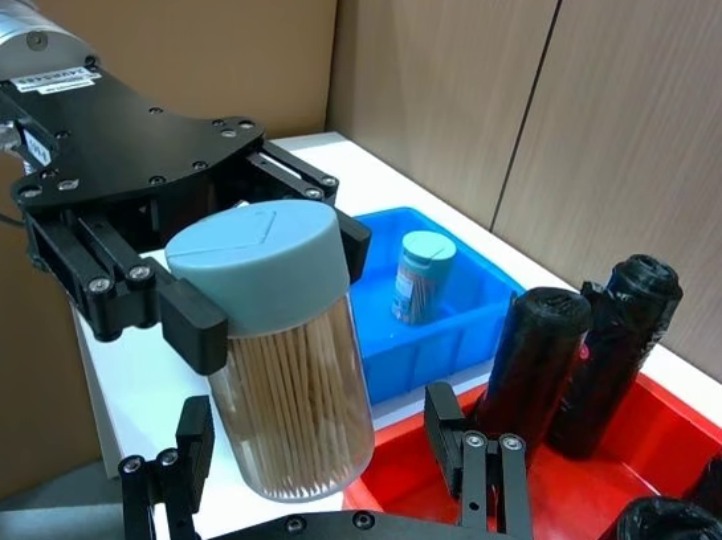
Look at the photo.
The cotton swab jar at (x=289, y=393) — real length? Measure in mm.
Around 89 mm
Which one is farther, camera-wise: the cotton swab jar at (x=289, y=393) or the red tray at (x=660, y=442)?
The red tray
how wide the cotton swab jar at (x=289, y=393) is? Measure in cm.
Around 4.2 cm
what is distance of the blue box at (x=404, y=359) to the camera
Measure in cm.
Around 39.9 cm
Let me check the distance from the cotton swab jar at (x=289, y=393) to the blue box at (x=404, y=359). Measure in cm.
Around 27.5 cm
